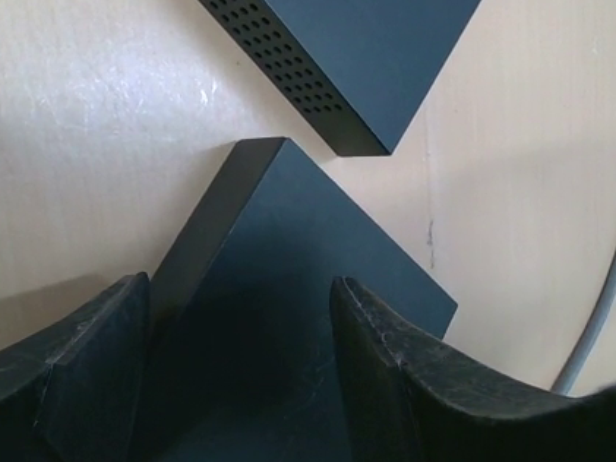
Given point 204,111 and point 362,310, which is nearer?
point 362,310

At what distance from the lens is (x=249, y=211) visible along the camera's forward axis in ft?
0.480

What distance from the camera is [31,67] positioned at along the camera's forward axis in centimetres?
13.5

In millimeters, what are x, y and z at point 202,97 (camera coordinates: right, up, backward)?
(-31, 39, -166)

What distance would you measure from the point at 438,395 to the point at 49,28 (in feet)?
0.410

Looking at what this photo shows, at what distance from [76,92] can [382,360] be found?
103mm

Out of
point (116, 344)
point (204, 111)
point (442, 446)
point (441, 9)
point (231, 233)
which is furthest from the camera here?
point (441, 9)

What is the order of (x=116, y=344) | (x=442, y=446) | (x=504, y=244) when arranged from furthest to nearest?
(x=504, y=244) > (x=116, y=344) > (x=442, y=446)

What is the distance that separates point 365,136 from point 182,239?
0.065 meters

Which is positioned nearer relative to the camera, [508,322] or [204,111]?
[204,111]

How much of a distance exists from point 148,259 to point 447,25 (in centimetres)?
12.4

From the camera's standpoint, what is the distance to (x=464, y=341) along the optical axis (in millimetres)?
259

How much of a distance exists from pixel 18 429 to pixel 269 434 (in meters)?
0.098

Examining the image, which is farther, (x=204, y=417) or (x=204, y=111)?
(x=204, y=111)

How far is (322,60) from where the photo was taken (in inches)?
6.40

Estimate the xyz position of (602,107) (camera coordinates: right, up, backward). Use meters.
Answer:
(0.158, 0.067, -0.319)

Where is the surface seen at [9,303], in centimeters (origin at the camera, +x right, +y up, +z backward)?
(-7.4, -1.8, -13.7)

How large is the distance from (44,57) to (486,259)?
0.659 feet

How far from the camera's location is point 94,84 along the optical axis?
0.476ft

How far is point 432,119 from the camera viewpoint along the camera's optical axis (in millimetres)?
231

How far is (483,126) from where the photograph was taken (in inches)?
9.96

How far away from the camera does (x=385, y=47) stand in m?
0.178

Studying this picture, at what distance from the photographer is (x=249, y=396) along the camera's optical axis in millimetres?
153
